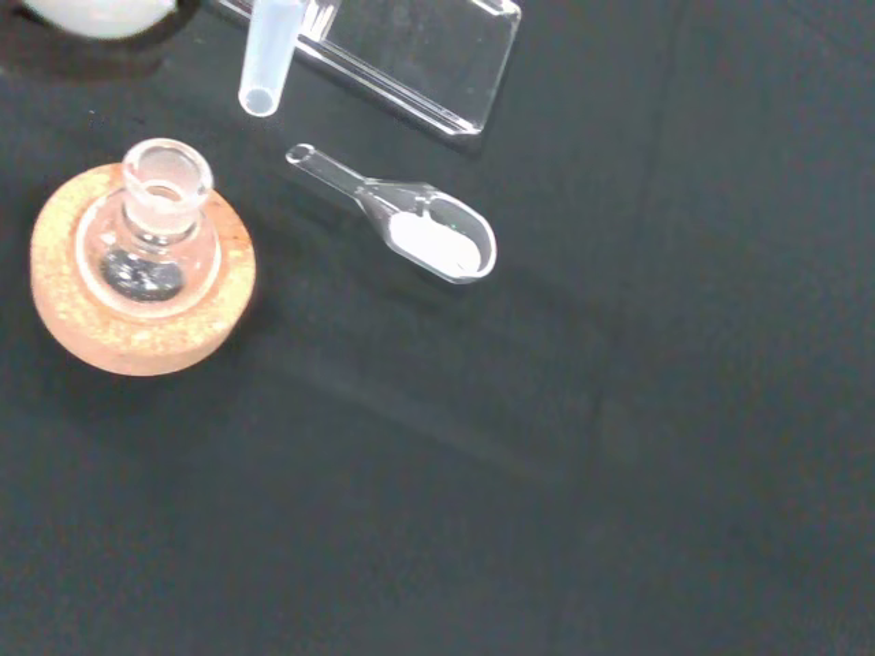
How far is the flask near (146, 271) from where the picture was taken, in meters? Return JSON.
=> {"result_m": 0.307}
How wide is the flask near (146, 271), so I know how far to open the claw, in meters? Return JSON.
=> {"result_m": 0.048}
